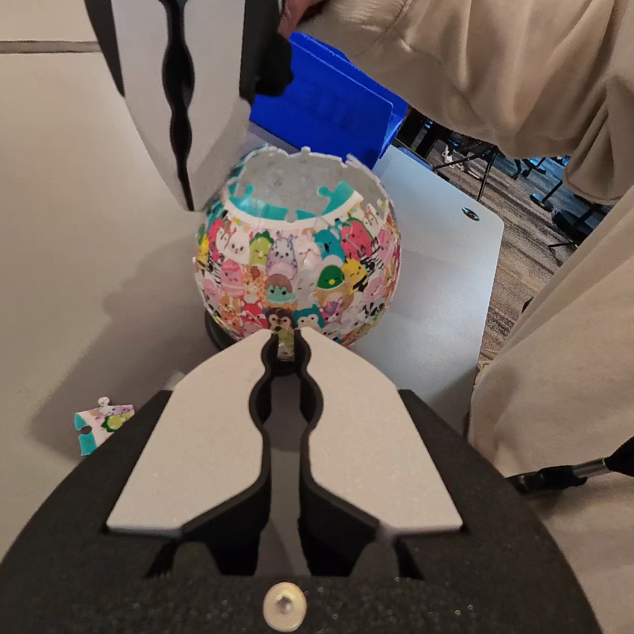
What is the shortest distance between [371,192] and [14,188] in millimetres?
268

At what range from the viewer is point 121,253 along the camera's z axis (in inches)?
10.57

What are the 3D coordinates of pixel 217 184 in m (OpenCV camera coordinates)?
(-0.052, -0.066, 0.189)

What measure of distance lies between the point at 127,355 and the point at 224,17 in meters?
0.176

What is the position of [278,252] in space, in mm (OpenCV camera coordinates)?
(-19, -28, 168)

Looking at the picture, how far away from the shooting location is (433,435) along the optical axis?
0.081 meters

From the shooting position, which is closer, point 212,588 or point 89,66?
point 212,588

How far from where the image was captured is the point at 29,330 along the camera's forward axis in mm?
198

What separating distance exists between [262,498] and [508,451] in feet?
0.685

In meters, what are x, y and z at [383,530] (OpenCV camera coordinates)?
(0.012, 0.038, 0.060)

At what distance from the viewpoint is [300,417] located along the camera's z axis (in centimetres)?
23.8

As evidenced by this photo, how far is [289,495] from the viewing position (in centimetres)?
19.9

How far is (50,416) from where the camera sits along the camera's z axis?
0.172 m

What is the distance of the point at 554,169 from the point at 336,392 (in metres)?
5.756

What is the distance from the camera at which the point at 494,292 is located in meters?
2.100

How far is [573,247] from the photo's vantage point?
3179mm

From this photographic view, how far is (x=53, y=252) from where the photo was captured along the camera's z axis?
0.243 m

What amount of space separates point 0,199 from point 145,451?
0.290 meters

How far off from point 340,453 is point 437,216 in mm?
560
